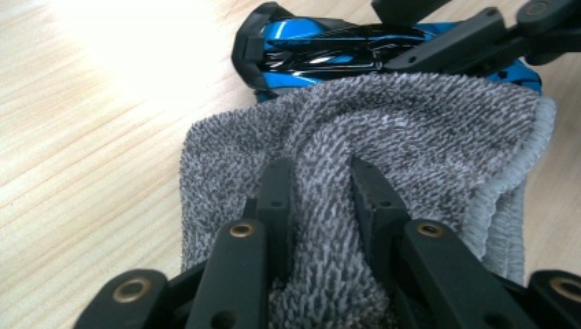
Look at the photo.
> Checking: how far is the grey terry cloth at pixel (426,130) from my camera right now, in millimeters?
Estimated at 92 mm.
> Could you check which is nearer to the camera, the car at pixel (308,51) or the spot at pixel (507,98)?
The closer one is the spot at pixel (507,98).
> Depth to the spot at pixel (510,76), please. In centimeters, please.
The spot at pixel (510,76) sits about 14.1 cm away.
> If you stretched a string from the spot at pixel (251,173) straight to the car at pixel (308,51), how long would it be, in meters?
That's roughly 0.074 m.
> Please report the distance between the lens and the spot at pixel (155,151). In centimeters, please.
Around 14.7 cm.
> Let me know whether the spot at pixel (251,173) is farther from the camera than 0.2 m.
No.
